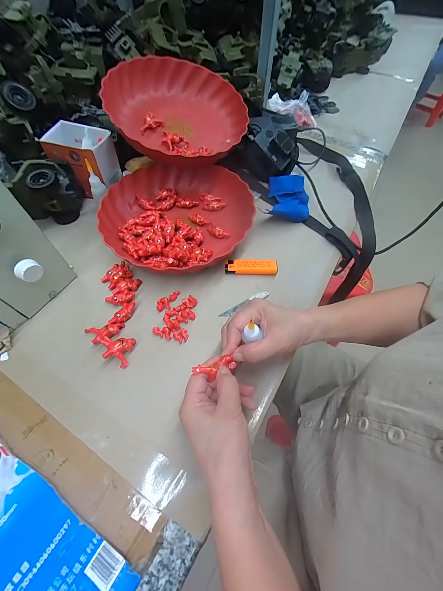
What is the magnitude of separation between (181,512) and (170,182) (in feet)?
1.586

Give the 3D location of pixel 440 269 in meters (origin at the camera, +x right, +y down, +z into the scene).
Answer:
(1.651, -0.198, 1.842)

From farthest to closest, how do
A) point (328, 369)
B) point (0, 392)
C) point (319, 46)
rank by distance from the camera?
point (319, 46), point (328, 369), point (0, 392)

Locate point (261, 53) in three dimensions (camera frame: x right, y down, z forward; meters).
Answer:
(0.102, -0.621, 0.627)

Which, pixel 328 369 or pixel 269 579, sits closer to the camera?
pixel 269 579

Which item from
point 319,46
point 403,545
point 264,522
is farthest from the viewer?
point 319,46

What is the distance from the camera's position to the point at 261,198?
483mm

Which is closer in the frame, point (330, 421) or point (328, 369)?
point (330, 421)

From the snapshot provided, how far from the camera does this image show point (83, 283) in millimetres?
379

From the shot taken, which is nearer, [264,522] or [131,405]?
[264,522]

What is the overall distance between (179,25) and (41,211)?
0.654m

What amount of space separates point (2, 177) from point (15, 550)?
54.5cm

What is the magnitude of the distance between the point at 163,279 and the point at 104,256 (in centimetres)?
11.4

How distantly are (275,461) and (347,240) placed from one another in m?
0.388

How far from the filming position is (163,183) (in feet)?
1.513

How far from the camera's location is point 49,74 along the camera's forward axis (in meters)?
0.434

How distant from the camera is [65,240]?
42.1cm

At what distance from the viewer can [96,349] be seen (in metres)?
0.315

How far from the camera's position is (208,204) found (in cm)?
44.9

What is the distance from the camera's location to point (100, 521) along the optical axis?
23.0cm

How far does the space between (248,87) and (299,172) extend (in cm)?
30.5

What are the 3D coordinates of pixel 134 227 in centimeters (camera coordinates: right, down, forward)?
(-14.8, -11.5, 41.5)

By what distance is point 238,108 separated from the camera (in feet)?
1.537
